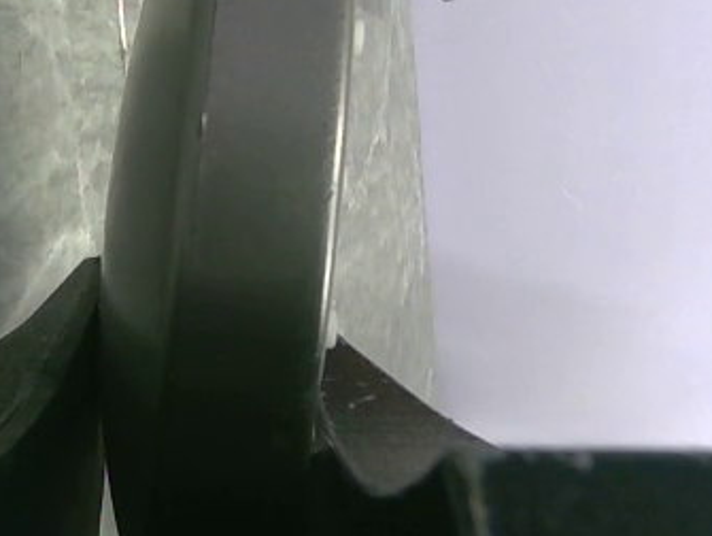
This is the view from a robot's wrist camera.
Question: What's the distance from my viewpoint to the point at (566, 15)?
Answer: 83.6 cm.

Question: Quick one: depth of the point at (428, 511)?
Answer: 3.9 cm.

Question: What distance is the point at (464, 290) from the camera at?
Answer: 91.1 cm.

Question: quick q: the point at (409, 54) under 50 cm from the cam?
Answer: No.

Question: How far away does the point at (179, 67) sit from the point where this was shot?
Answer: 7.9 cm.

